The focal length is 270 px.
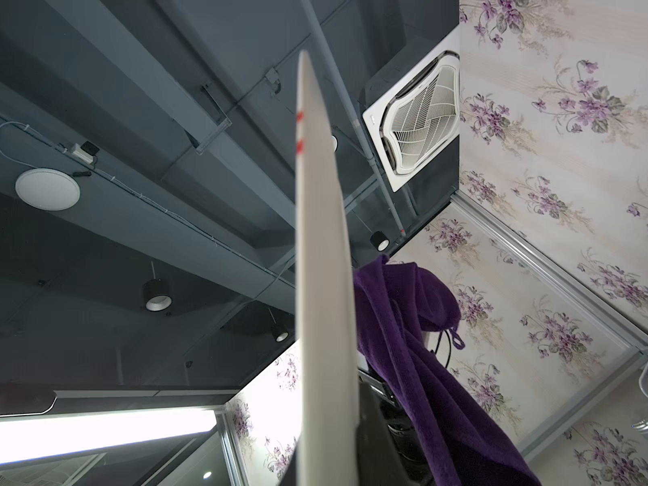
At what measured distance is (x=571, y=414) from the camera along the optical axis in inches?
22.17

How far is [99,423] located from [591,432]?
1073 millimetres

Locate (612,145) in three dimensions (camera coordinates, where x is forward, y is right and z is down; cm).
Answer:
(38.3, 43.3, -13.7)

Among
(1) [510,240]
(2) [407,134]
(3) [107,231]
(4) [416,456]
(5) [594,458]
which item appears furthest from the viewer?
(2) [407,134]

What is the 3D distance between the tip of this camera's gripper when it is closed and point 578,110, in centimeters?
54.4

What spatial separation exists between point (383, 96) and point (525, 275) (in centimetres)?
159.6

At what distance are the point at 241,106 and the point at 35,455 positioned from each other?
2276mm

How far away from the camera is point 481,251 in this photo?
2.578 feet

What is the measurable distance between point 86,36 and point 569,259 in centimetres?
206.3

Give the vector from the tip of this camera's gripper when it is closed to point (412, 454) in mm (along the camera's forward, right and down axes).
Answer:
(203, 92, 168)

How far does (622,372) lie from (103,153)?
2578 mm

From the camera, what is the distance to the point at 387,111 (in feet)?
6.505

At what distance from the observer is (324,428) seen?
70 millimetres

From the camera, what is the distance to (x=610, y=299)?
0.588 m

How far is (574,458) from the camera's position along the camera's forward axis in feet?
1.832

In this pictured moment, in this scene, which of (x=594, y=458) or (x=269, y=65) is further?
(x=269, y=65)

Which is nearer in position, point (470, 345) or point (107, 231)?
point (470, 345)

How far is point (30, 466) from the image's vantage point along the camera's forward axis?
51.0 centimetres

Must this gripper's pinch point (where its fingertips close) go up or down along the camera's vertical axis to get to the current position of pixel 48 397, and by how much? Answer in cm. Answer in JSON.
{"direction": "down", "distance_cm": 19.7}

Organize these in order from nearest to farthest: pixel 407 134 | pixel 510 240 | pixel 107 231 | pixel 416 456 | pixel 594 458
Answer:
1. pixel 416 456
2. pixel 594 458
3. pixel 510 240
4. pixel 107 231
5. pixel 407 134

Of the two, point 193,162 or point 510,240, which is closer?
point 510,240

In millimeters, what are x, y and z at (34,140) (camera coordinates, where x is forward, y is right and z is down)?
(1451, -1451, -481)

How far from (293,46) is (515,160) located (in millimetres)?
2208

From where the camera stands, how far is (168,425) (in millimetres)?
744

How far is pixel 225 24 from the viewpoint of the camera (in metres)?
1.938

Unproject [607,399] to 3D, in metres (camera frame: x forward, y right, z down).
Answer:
(0.564, 0.624, 0.322)

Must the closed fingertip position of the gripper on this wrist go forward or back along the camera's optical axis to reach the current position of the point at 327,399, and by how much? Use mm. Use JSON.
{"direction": "back", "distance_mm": 22}
